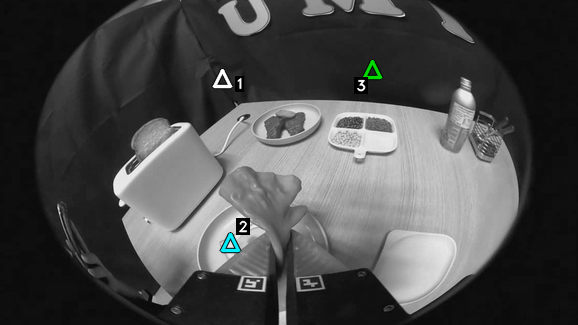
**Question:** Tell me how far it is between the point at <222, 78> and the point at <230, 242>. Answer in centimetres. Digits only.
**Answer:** 105.3

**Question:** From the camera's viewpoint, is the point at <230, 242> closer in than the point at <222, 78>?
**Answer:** yep

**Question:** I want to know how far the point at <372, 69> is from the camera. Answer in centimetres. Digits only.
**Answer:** 47.2

